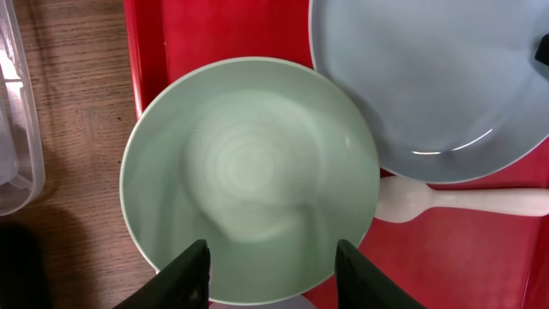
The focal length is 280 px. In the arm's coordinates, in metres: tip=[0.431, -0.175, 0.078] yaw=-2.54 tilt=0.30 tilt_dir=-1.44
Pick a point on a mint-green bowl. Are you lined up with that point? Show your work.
Mint-green bowl: at (250, 171)
Spot straight below the gripper: (254, 185)
Error right in the picture ≈ -0.003 m
Error up in the picture ≈ 0.009 m
Picture right, in the arm's axes = (cos(yaw), sin(yaw)) = (cos(-2.54), sin(-2.54)) = (-0.824, -0.566)
Picture up, in the arm's axes = (-sin(yaw), cos(yaw)) = (0.566, -0.824)
Move = error right · picture right + error up · picture up = -0.003 · (-0.824, -0.566) + 0.009 · (0.566, -0.824) = (0.008, -0.006) m
Target = tip + move = (0.431, -0.175) + (0.008, -0.006) = (0.439, -0.181) m
Distance to move = √(0.008² + (-0.006)²) = 0.010 m
Lined up (within 0.02 m)? 0.010 < 0.02, so yes
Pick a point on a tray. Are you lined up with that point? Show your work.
Tray: at (461, 257)
Spot straight below the gripper: (254, 185)
Error right in the picture ≈ 0.162 m
Error up in the picture ≈ -0.064 m
Picture right, in the arm's axes = (cos(yaw), sin(yaw)) = (cos(-2.54), sin(-2.54)) = (-0.824, -0.566)
Picture up, in the arm's axes = (-sin(yaw), cos(yaw)) = (0.566, -0.824)
Move = error right · picture right + error up · picture up = 0.162 · (-0.824, -0.566) + (-0.064) · (0.566, -0.824) = (-0.170, -0.039) m
Target = tip + move = (0.431, -0.175) + (-0.170, -0.039) = (0.261, -0.214) m
Distance to move = √((-0.170)² + (-0.039)²) = 0.174 m
Lined up (within 0.02 m)? 0.174 ≥ 0.02, so no
